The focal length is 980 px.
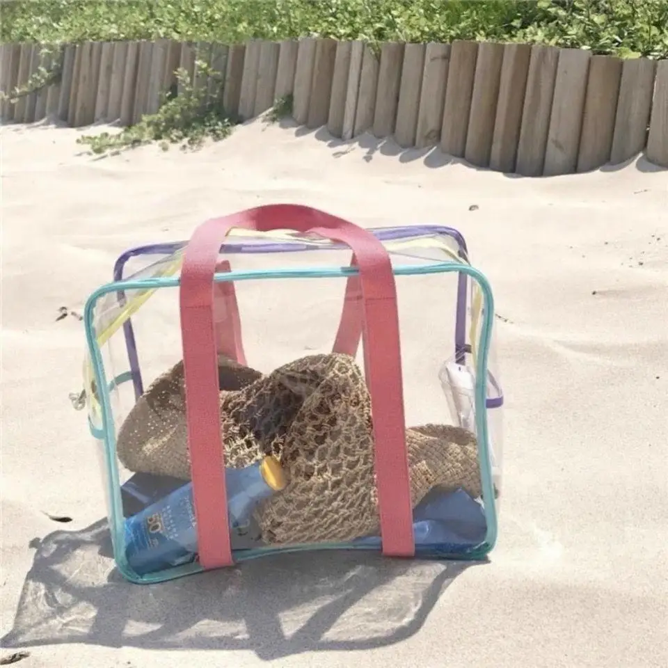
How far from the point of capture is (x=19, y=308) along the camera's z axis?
9.41ft

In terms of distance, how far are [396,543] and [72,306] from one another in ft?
5.25

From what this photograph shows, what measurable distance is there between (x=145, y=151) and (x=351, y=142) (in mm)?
1202

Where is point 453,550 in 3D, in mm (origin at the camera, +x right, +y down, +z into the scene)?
(196, 357, 1605)

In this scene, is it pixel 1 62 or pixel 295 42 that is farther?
pixel 1 62

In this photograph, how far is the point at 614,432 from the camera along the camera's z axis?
196 cm

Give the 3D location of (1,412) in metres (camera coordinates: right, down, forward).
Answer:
(-0.78, 0.18, 2.27)

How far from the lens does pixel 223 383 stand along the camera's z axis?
1822 mm

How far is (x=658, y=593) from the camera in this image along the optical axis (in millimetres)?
1475

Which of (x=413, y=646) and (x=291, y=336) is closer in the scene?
(x=413, y=646)

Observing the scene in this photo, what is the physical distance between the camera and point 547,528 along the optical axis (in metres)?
1.71

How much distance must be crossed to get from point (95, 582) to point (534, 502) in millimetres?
789

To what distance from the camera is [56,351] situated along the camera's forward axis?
2.56 m

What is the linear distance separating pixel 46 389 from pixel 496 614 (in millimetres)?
1339

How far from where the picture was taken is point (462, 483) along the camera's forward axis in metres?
1.62

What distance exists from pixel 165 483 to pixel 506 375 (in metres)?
0.90

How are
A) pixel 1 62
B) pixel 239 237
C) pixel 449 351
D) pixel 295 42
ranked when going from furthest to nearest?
pixel 1 62 → pixel 295 42 → pixel 449 351 → pixel 239 237

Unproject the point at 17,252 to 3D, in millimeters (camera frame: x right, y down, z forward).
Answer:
(-1071, -274, 3301)

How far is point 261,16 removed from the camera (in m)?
5.17

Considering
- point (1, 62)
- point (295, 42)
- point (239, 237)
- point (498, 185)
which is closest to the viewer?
point (239, 237)

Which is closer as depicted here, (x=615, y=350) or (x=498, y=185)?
(x=615, y=350)

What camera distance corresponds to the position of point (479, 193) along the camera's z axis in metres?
3.43

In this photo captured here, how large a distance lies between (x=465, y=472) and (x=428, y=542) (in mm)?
129
